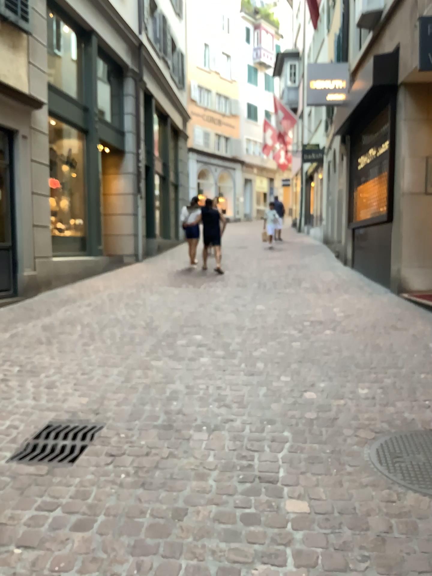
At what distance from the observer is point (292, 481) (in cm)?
226

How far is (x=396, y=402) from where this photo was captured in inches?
124

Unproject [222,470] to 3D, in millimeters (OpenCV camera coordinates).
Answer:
(37, 917, 2373)

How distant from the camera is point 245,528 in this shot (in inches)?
76.9

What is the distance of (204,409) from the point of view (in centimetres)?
309

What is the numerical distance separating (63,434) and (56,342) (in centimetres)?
191

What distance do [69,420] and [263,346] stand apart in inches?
78.3

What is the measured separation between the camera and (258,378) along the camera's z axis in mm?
3643

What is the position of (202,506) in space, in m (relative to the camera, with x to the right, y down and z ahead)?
(-0.05, 0.97, 2.10)

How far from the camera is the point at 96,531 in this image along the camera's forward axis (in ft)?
6.42

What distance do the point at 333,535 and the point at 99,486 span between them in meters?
1.07

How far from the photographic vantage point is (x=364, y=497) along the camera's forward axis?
6.98 feet

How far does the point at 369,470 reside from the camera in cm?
235

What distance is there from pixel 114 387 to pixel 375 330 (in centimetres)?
269

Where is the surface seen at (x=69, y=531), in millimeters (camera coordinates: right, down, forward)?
(-584, 1001, 1959)

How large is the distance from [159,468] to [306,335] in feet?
8.75

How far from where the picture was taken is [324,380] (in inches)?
140
